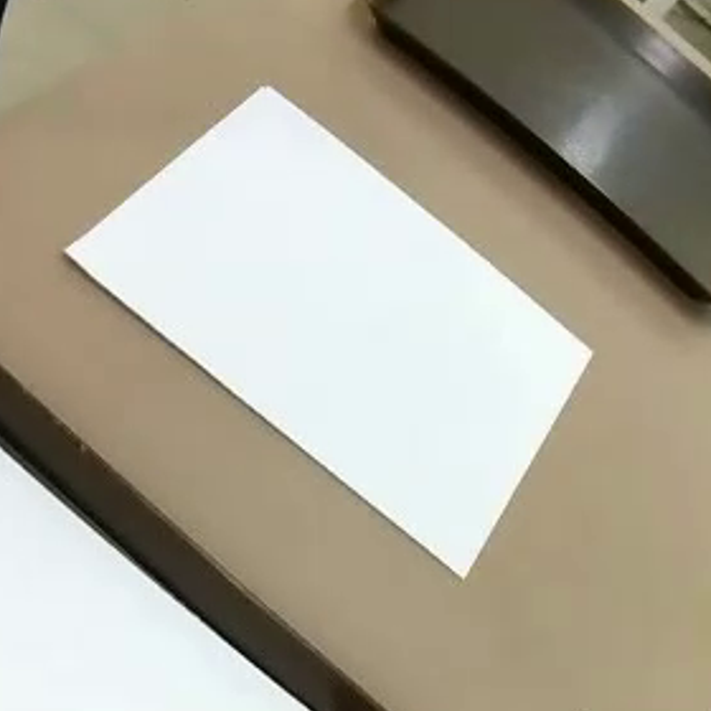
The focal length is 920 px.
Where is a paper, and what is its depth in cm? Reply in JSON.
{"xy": [272, 255], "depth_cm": 55.3}
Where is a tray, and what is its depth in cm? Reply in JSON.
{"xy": [481, 1], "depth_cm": 73.0}
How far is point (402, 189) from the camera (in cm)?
61.1
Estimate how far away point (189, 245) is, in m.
0.535
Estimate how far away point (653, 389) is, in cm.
62.6
